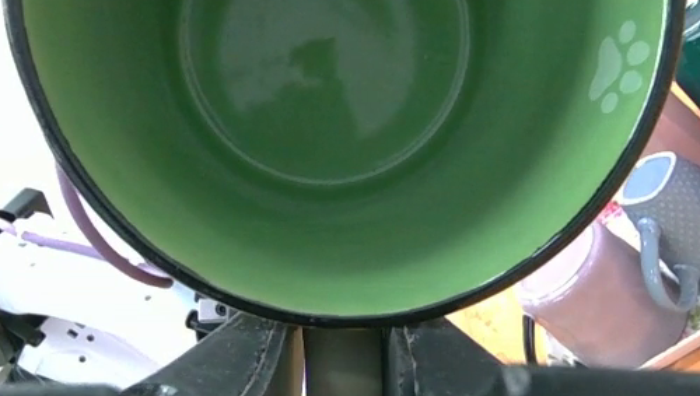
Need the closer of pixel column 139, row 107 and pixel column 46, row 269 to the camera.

pixel column 139, row 107

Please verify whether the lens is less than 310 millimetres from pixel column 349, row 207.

yes

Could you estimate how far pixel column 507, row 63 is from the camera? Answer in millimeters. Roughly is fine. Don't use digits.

one hundred thirty-nine millimetres

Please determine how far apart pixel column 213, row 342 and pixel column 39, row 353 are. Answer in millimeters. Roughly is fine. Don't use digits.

four hundred sixty-six millimetres

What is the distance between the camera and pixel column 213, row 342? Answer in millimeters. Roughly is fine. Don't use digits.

ninety-one millimetres

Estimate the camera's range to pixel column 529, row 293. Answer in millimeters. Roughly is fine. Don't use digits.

four hundred twenty-seven millimetres

